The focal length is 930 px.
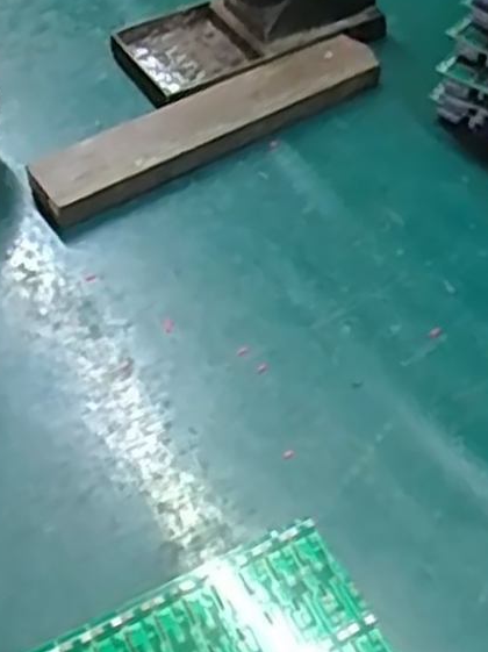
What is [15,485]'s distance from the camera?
362 mm

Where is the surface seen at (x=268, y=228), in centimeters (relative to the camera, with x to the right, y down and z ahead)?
(1.2, -4.8, 45.1)

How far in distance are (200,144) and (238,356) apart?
129 millimetres

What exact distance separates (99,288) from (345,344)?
115mm

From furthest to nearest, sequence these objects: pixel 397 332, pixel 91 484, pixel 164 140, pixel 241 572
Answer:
pixel 164 140, pixel 397 332, pixel 91 484, pixel 241 572

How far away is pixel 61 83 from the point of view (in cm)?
52.1

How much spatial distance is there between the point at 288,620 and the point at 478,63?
29.2 centimetres

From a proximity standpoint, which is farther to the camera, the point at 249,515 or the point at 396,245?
the point at 396,245

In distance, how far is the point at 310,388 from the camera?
0.394 metres

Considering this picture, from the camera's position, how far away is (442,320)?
1.371 ft

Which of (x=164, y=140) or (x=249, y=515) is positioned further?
(x=164, y=140)

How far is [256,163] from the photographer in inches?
18.80

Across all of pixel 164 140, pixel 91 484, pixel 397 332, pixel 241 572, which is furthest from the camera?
pixel 164 140

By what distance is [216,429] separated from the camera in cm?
38.1

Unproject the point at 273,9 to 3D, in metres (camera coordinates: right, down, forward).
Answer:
(0.016, -0.175, 0.504)

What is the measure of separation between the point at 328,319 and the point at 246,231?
0.216 ft

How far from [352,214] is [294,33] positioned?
5.09 inches

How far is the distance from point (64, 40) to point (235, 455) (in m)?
0.296

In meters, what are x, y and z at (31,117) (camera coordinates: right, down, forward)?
(-0.116, -0.114, 0.507)

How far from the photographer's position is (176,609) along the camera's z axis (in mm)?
321

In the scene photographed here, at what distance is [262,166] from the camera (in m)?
0.477

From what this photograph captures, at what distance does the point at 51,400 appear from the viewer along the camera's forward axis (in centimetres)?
39.1

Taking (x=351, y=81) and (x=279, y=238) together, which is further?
(x=351, y=81)
